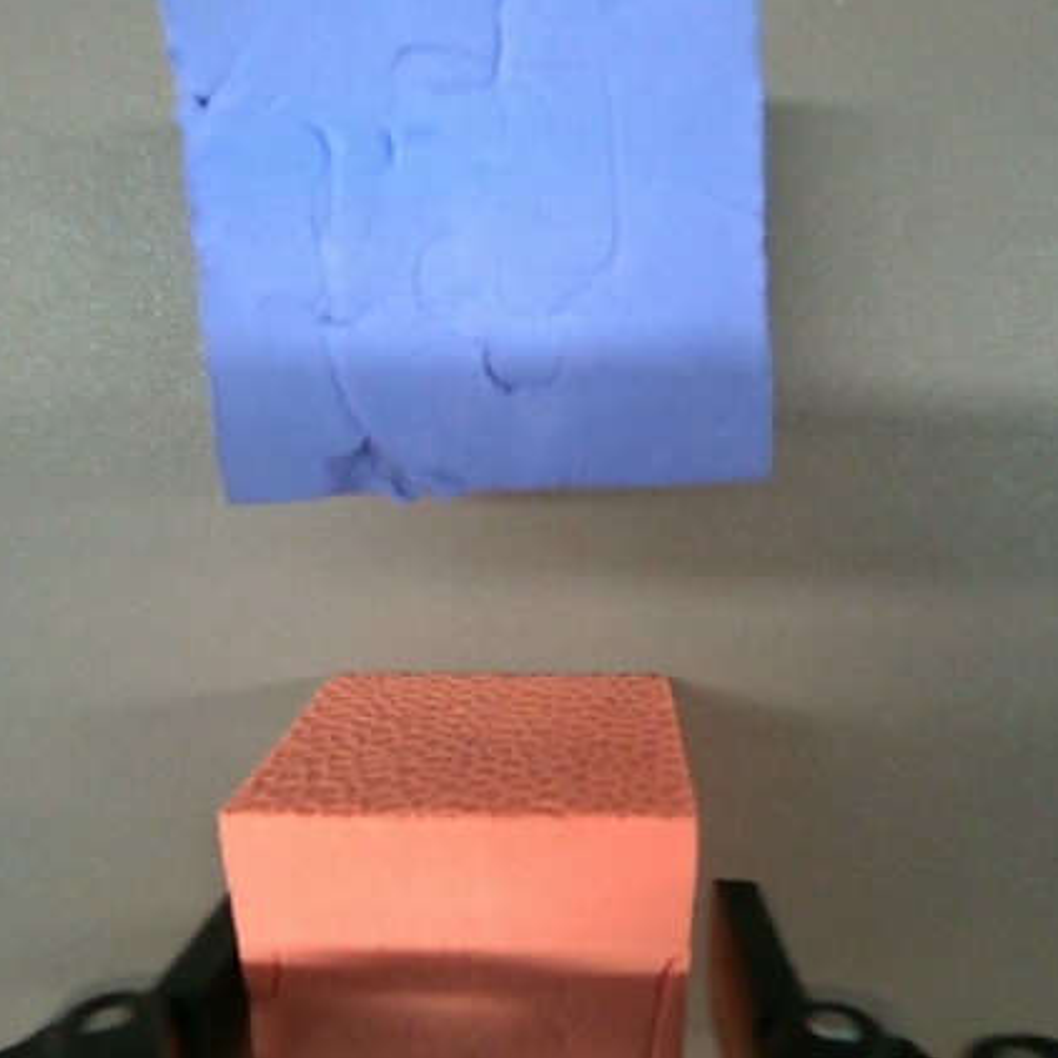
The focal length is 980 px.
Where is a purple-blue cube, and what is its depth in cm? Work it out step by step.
Position in the image: (477, 229)
Edges: (194, 240), (763, 223)
Apparent span = sqrt((763 - 194)^2 + (240 - 223)^2) = 569 px
True span: about 6.0 cm
Depth = focal length * true span / apparent span = 980 * 6.0 / 569 = 10.3 cm
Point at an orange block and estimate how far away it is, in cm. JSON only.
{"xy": [465, 906], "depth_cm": 12.1}
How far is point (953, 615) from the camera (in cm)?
16.9
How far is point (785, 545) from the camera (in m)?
0.17
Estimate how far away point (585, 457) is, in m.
0.11
